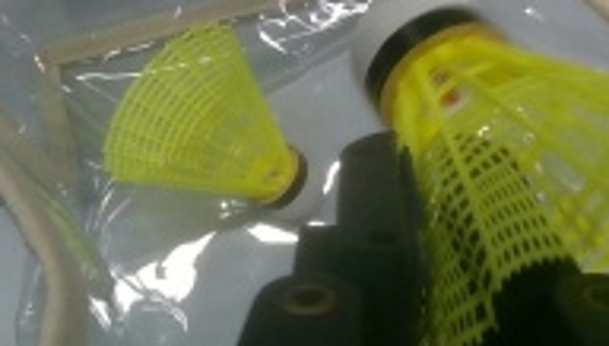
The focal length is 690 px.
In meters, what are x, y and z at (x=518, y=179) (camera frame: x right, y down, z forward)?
(0.028, 0.001, 0.088)

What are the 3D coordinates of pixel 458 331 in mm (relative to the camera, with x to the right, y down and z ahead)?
(18, 19, 81)

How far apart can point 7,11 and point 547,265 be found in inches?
11.36

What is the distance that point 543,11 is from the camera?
32.5 centimetres

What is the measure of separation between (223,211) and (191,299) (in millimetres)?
38

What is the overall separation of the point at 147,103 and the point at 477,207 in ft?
0.592

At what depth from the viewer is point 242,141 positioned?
25.4 centimetres

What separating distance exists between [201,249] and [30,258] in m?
0.069

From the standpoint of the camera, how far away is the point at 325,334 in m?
0.067

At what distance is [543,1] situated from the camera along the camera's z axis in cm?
32.7

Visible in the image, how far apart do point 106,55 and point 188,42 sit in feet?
0.215

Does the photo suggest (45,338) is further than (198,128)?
No

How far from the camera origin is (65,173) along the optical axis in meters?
0.278

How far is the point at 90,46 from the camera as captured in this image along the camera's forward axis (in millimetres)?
301

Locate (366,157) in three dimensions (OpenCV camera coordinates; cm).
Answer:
(1.0, -0.3, 10.7)

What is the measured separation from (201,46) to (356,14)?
3.63 inches

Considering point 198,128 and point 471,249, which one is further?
point 198,128

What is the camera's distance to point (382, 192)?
92 mm

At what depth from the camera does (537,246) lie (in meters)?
0.080

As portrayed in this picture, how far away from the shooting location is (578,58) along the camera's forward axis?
0.320 meters
